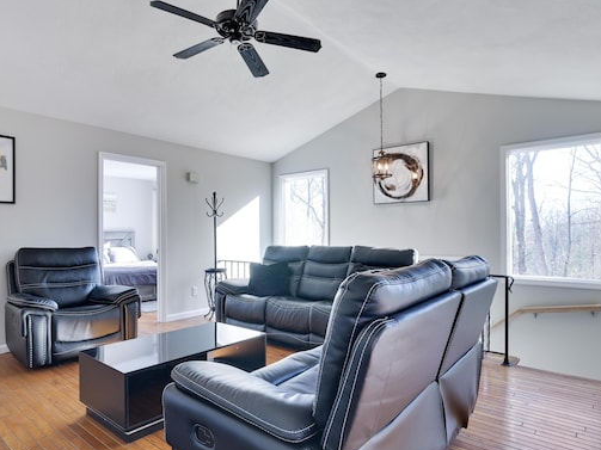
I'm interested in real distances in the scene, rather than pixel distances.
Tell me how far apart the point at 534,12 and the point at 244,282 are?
3585 mm

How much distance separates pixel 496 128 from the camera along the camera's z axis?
190 inches

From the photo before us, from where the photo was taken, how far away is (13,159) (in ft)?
12.9

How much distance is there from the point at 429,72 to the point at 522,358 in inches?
134

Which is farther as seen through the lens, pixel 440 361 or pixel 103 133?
pixel 103 133

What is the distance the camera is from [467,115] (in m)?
5.05

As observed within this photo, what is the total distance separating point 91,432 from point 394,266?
9.45ft

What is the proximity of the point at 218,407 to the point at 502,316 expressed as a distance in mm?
4355

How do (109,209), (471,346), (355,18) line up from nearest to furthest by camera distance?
(471,346), (355,18), (109,209)

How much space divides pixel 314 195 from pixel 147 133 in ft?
9.22

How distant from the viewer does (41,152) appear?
4138 mm

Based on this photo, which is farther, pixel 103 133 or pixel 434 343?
pixel 103 133

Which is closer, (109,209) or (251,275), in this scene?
(251,275)

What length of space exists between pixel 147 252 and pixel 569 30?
8269 mm

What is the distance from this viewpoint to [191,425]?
4.71 ft

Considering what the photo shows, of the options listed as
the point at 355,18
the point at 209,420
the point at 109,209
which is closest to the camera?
the point at 209,420

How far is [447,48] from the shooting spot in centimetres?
358

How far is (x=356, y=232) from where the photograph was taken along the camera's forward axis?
602 centimetres

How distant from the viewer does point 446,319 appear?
5.02 ft

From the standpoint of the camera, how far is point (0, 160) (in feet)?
12.6

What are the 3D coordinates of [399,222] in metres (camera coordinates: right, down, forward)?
(1.40, -0.03, 5.62)

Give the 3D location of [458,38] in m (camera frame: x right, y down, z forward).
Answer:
(1.28, -1.52, 3.29)

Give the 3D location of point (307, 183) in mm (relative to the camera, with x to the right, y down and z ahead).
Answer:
(114, -709, 6692)
